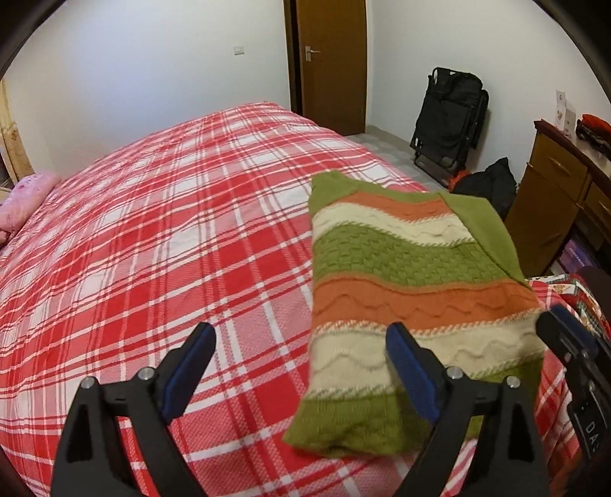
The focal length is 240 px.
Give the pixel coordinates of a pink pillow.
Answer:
[27, 199]

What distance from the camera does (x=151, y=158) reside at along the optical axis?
57.5 cm

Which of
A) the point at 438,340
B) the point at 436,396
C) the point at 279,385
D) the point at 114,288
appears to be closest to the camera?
the point at 436,396

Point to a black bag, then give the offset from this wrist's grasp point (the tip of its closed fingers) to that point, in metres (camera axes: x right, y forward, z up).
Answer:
(489, 180), offset (1.216, 0.924, 0.548)

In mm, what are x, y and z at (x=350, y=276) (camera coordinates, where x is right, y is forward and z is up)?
(35, 157, -11)

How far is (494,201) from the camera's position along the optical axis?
953mm

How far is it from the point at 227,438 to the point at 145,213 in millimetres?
374

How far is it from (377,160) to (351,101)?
2.255 metres

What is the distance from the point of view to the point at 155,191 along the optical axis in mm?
399

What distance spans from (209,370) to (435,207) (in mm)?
287

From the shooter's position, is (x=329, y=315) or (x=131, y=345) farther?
(x=131, y=345)

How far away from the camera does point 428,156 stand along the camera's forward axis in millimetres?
1552

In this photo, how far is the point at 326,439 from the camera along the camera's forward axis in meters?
0.100

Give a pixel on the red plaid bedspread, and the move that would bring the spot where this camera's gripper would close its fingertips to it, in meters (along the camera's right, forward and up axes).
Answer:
(153, 229), offset (-0.224, 0.180, 0.082)

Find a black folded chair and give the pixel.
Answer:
[447, 122]

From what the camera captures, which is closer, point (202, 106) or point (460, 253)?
point (460, 253)

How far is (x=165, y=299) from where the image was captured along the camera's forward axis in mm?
223

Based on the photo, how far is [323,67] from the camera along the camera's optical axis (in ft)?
5.390

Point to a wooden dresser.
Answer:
(554, 199)

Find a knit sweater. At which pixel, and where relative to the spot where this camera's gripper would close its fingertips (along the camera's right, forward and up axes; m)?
(412,268), offset (0.090, 0.038, 0.029)

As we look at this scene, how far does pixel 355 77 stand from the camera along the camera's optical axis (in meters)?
1.847

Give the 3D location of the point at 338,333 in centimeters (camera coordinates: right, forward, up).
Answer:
(2.3, 13.0, -4.2)

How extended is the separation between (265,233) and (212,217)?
3.71 inches
